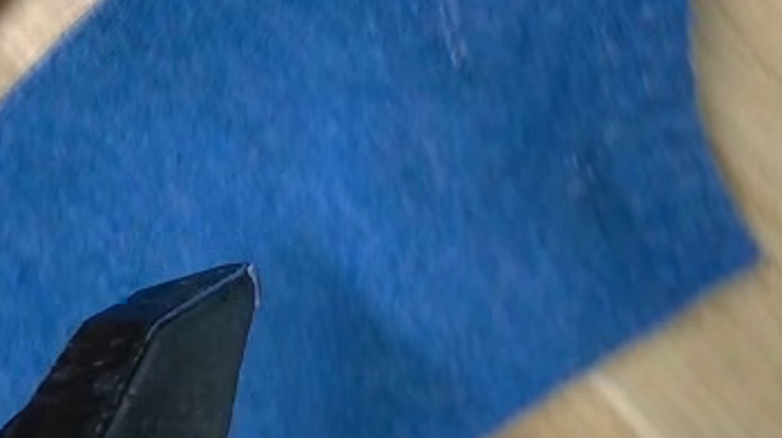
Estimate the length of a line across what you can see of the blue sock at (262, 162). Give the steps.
Actual size: about 9.0 cm
Opposite edges: (92, 16), (538, 399)
Size in pixels = sqrt((538 - 92)^2 + (399 - 16)^2) = 588 px
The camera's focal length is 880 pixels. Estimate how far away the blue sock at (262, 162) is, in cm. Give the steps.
Depth = focal length * actual size / size in pixels = 880 * 9.0 / 588 = 13.5 cm
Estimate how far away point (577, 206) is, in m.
0.131
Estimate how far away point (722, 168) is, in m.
0.133
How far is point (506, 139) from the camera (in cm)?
12.9
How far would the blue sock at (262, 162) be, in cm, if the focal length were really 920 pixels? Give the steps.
Depth = focal length * actual size / size in pixels = 920 * 9.0 / 588 = 14.1 cm
